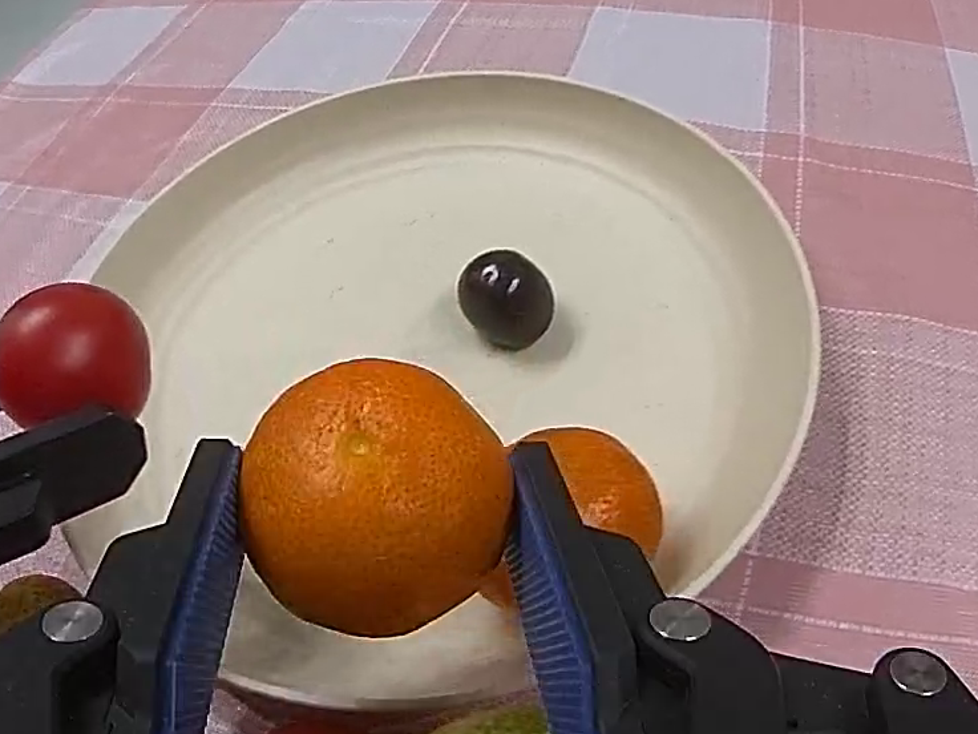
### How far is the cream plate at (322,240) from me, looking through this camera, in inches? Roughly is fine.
10 in.

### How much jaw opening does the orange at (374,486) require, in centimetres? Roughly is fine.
4 cm.

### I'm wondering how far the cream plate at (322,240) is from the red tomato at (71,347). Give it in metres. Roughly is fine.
0.12 m.

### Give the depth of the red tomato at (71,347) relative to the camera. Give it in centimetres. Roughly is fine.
14 cm.

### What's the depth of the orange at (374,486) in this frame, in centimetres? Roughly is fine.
10 cm.

